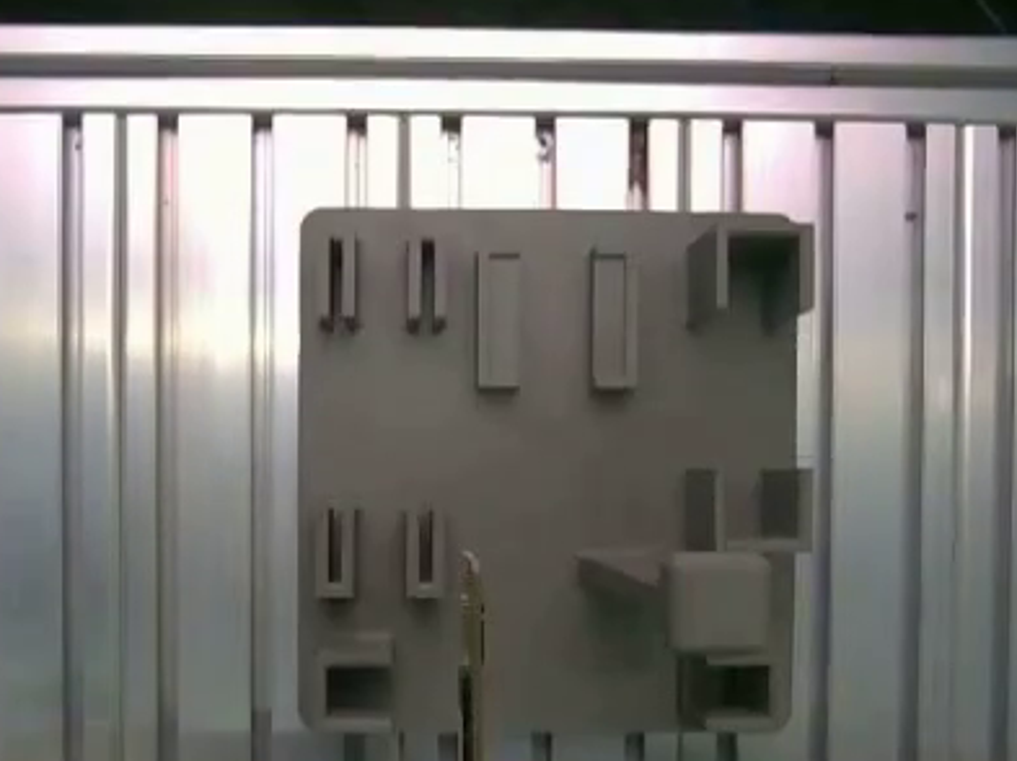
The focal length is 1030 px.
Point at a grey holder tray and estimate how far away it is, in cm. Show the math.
Pixel: (552, 394)
Edges: (552, 731), (558, 213)
Apparent span = sqrt((558 - 552)**2 + (731 - 213)**2) = 518 px
Real span ~ 21.6 cm
Depth = focal length * real span / apparent span = 1030 * 21.6 / 518 = 42.9 cm
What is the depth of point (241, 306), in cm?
43.1
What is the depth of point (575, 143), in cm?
43.2
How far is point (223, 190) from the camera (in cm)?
43.1
